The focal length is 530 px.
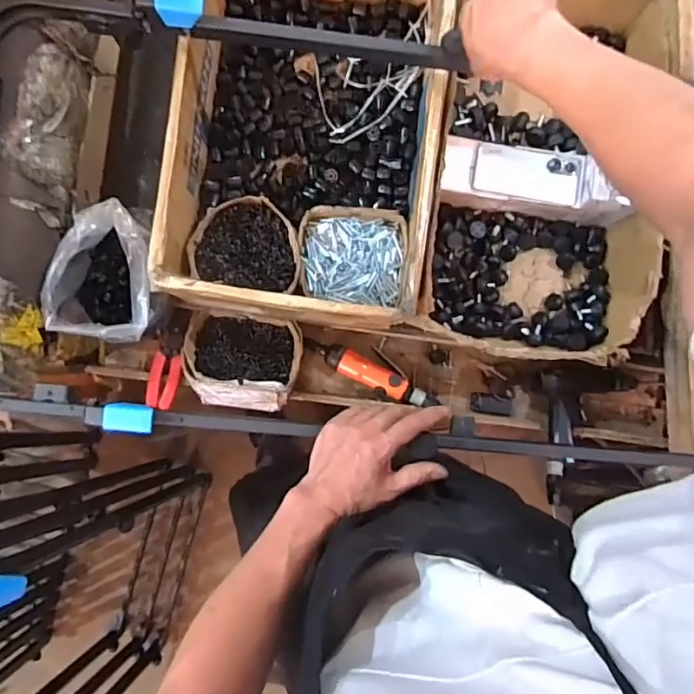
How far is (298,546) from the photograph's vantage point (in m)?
0.533

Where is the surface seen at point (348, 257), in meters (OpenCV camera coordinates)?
(0.002, -0.135, 0.796)

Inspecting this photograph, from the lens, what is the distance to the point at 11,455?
1464mm

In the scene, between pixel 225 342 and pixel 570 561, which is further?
pixel 225 342

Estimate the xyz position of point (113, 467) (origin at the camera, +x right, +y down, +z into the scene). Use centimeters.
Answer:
(-65.2, 33.5, 148.1)

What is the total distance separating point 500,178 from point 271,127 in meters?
0.371

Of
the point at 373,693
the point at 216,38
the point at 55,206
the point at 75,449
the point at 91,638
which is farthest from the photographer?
the point at 91,638

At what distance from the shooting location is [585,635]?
275 mm

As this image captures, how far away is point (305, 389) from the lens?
0.906m

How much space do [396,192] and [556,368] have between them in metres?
0.393

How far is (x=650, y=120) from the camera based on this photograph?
384 mm

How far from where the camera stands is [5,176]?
2.162 ft

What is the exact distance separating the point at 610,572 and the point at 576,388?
0.658 metres

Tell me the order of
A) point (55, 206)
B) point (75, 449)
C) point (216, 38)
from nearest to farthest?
1. point (55, 206)
2. point (216, 38)
3. point (75, 449)

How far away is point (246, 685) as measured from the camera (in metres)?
0.468

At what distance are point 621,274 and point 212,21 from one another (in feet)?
2.414

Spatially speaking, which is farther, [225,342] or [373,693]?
[225,342]

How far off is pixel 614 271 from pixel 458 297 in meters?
0.251

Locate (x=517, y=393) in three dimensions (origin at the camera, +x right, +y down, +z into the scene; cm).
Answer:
(29.7, 8.1, 92.5)

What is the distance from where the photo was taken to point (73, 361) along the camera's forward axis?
0.870 m

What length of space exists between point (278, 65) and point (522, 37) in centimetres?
48.5

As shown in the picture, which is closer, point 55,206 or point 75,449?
point 55,206

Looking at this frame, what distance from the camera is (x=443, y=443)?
62.4 cm
